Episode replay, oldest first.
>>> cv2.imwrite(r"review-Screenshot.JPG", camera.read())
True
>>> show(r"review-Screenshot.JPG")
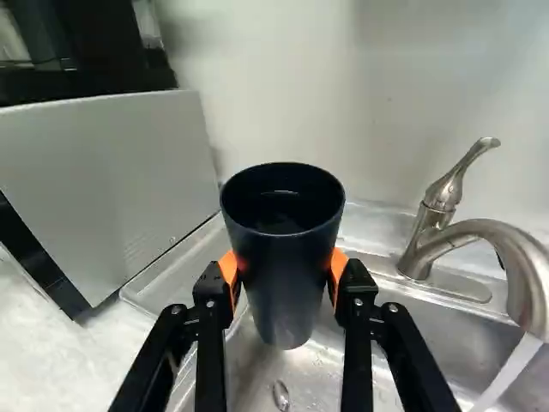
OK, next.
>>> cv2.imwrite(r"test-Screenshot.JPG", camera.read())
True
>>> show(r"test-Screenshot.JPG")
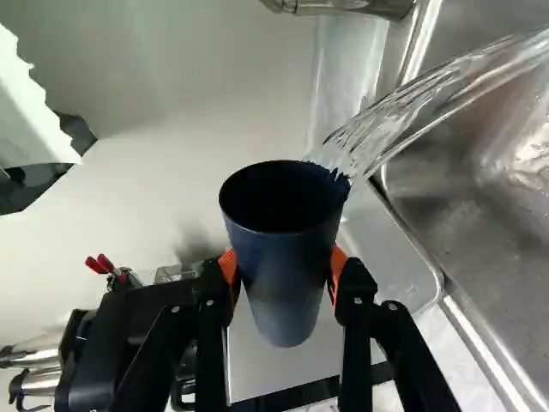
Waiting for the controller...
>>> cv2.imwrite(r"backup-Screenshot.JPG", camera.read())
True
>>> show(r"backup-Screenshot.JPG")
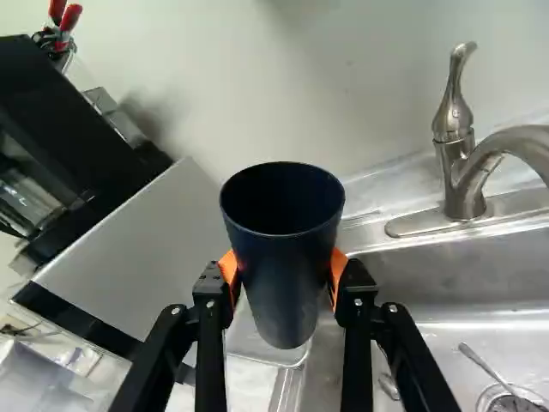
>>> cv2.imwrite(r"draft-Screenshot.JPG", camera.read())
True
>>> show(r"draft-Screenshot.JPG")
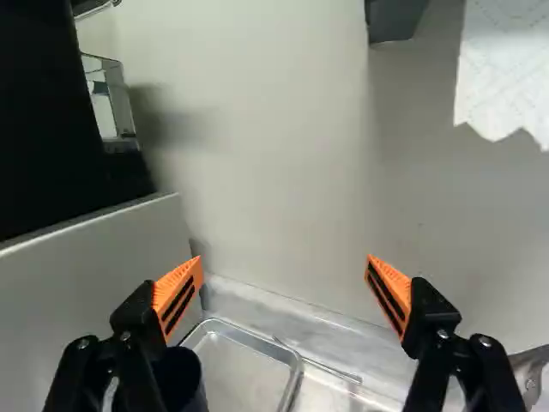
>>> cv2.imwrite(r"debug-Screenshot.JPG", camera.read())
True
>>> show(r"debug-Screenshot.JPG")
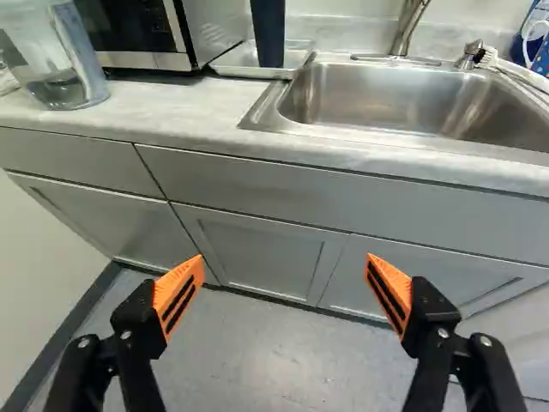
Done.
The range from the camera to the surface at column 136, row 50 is 45.0 cm.
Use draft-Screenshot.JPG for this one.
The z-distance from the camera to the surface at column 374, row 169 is 28.7 cm.
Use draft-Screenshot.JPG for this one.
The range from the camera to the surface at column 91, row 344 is 10.0 cm.
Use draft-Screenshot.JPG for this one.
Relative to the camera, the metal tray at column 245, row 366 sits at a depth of 39.5 cm.
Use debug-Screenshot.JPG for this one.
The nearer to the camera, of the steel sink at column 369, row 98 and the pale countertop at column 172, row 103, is the pale countertop.
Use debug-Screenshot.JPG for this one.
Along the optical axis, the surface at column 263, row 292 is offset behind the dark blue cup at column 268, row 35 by 39.0 cm.
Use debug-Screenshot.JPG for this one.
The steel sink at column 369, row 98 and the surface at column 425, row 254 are 50.5 cm apart.
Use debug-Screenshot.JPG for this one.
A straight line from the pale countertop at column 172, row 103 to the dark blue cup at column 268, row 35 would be 30.2 cm long.
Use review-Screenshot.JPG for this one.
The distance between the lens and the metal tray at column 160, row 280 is 41.1 cm.
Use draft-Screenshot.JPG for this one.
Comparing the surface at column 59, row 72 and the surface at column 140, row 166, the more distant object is the surface at column 140, row 166.
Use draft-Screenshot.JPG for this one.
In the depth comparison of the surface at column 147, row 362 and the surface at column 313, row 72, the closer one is the surface at column 147, row 362.
